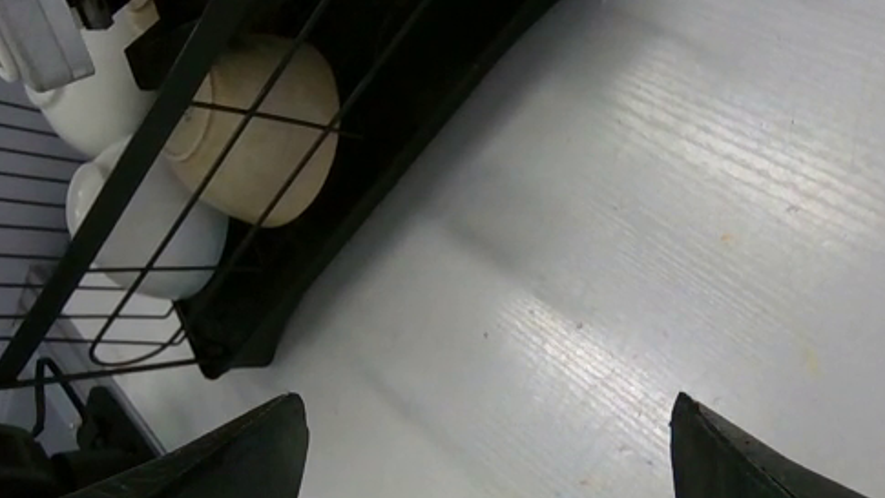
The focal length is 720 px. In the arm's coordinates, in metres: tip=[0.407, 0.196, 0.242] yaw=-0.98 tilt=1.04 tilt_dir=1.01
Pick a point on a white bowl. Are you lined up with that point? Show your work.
White bowl: pixel (157, 205)
Where the gripper would land if it went straight down: (782, 375)
Offset right in the picture ≈ -0.348 m
Offset up in the picture ≈ 0.102 m
Picture right, in the arm's axes = (cos(yaw), sin(yaw)) = (cos(-0.98), sin(-0.98)) = (0.557, -0.830)
Picture up, in the arm's axes = (-sin(yaw), cos(yaw)) = (0.830, 0.557)
Move = offset right × picture right + offset up × picture up = -0.348 × (0.557, -0.830) + 0.102 × (0.830, 0.557) = (-0.109, 0.346) m
New position = tip + move = (0.407, 0.196) + (-0.109, 0.346) = (0.298, 0.542) m
Length of the move = √((-0.109)² + 0.346²) = 0.363 m
Lined up (within 0.02 m)? 0.363 ≥ 0.02, so no
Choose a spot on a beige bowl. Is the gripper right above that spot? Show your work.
Beige bowl: pixel (270, 146)
Where the gripper would land if it went straight down: (782, 375)
Offset right in the picture ≈ -0.230 m
Offset up in the picture ≈ 0.119 m
Picture right, in the arm's axes = (cos(yaw), sin(yaw)) = (cos(-0.98), sin(-0.98)) = (0.557, -0.830)
Picture up, in the arm's axes = (-sin(yaw), cos(yaw)) = (0.830, 0.557)
Move = offset right × picture right + offset up × picture up = -0.230 × (0.557, -0.830) + 0.119 × (0.830, 0.557) = (-0.029, 0.257) m
New position = tip + move = (0.407, 0.196) + (-0.029, 0.257) = (0.378, 0.453) m
Length of the move = √((-0.029)² + 0.257²) = 0.259 m
Lined up (within 0.02 m)? 0.259 ≥ 0.02, so no
